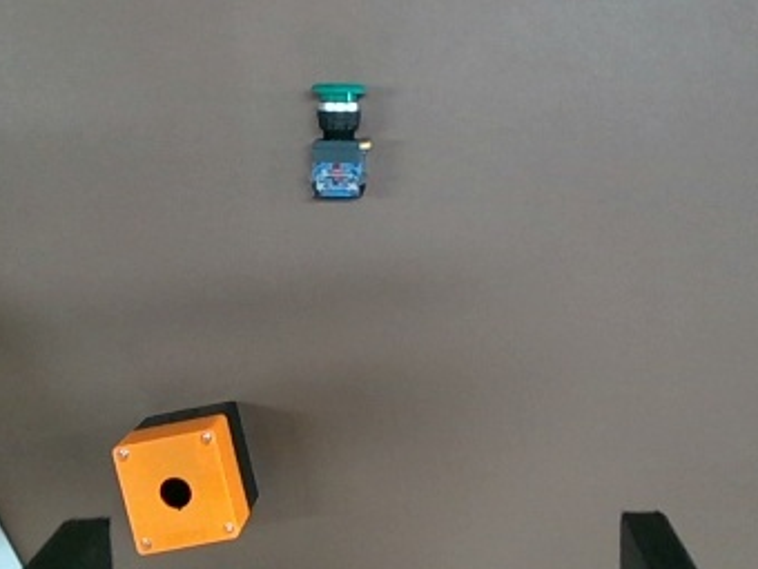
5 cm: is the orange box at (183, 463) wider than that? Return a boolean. True
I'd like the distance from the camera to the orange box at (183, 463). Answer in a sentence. The orange box at (183, 463) is at a depth of 58.5 cm.
